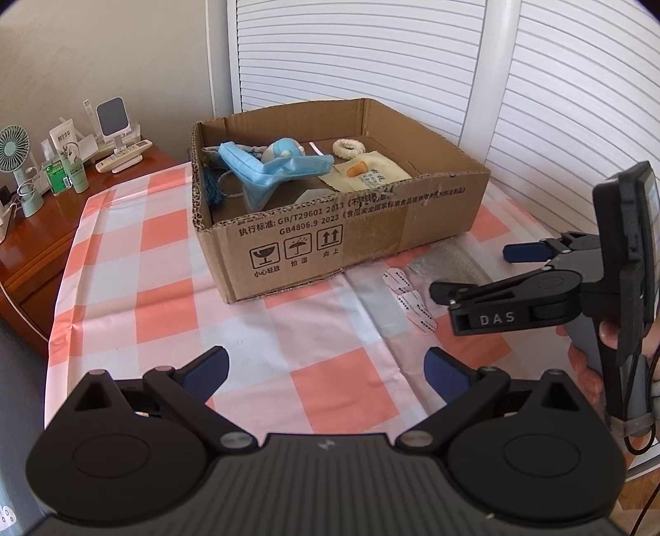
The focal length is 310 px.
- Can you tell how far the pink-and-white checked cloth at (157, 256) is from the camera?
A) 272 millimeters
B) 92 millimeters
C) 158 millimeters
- A
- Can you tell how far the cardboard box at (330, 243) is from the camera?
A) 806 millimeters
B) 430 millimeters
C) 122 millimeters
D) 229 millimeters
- D
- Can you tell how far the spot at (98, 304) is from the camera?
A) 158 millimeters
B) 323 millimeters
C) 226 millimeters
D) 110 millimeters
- C
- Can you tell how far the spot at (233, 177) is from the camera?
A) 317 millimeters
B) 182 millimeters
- A
